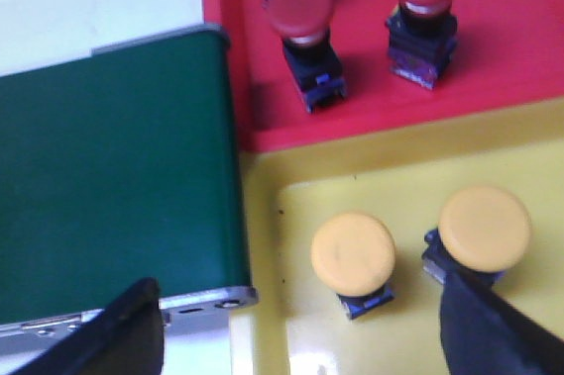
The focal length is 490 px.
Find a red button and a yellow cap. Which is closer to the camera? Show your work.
Red button: pixel (299, 7), depth ≈ 26.7 cm
Yellow cap: pixel (353, 251), depth ≈ 21.4 cm
Depths: 21.4 < 26.7
Closer to the camera: yellow cap
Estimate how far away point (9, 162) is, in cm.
26.9
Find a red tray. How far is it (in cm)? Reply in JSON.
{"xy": [537, 14], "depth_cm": 33.2}
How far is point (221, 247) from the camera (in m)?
0.232
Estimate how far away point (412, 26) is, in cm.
28.2
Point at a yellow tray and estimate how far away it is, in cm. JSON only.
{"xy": [302, 357], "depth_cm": 27.1}
